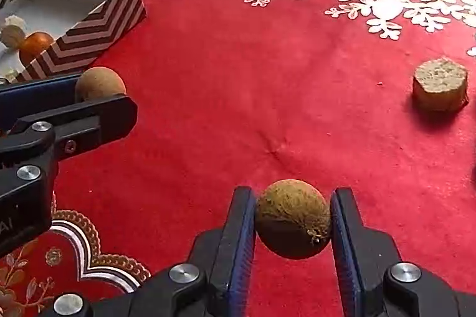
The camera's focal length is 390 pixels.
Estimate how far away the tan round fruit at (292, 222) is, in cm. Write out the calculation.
Real size ≈ 2.4 cm
Edge pixels: (292, 179), (292, 258)
Size in the image = 258 - 179 = 79 px
Distance from the camera = focal length * real size / size in the image = 390 * 2.4 / 79 = 11.8 cm
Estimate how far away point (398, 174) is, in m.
0.18
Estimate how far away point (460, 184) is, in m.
0.17
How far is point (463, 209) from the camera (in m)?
0.16
